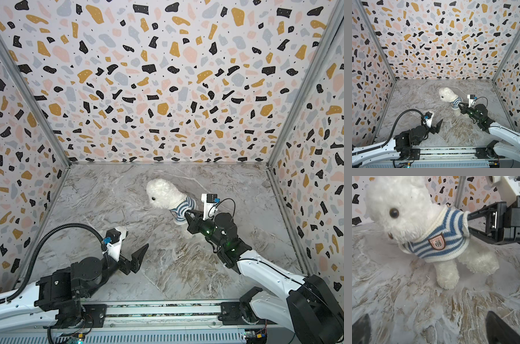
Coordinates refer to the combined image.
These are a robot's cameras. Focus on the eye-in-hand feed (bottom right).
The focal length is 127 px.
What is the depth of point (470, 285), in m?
0.400
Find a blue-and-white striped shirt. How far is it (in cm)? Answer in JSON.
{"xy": [442, 236], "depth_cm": 25.2}
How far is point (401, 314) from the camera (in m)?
0.316
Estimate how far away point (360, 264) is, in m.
0.420
